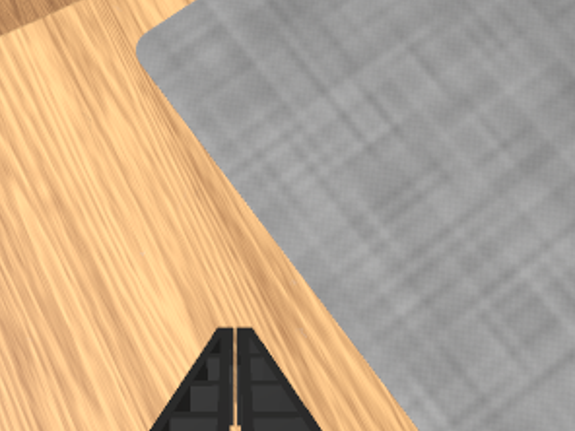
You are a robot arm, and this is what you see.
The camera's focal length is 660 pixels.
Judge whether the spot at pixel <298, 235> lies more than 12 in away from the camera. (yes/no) no
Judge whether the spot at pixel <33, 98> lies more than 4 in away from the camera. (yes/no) yes
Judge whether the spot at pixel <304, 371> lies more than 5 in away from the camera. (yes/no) yes
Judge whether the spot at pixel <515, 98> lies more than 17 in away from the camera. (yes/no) no
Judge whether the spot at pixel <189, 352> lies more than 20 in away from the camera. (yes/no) no
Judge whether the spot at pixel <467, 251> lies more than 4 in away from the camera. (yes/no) yes
